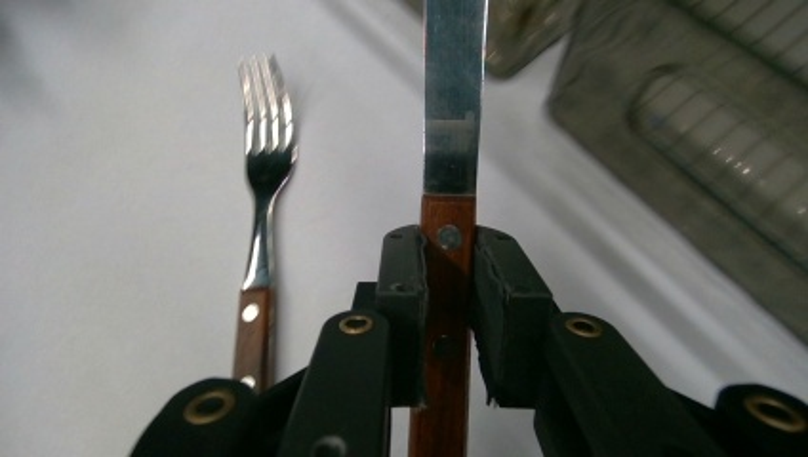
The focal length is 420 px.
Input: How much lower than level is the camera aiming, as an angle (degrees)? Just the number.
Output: 69
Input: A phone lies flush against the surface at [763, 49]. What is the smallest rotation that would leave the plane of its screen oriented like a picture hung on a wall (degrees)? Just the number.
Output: 48
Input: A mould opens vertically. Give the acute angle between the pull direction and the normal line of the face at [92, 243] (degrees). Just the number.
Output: 0
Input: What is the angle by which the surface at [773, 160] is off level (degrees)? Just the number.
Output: 90
